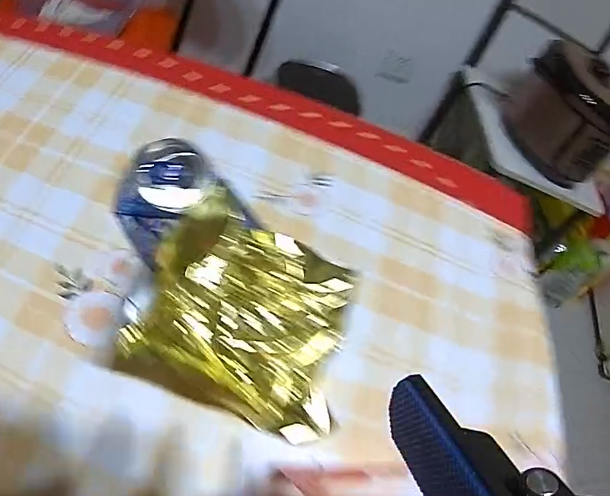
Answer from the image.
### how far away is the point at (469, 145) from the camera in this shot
It's about 118.3 centimeters away.

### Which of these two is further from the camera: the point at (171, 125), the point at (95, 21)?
The point at (95, 21).

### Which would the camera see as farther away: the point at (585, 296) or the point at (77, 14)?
The point at (585, 296) is farther.

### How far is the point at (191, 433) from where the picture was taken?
It's 25.6 centimeters away.

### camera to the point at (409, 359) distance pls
Around 32.8 centimeters.

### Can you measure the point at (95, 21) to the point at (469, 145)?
About 95.5 centimeters apart.

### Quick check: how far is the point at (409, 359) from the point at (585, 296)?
About 155.6 centimeters apart.

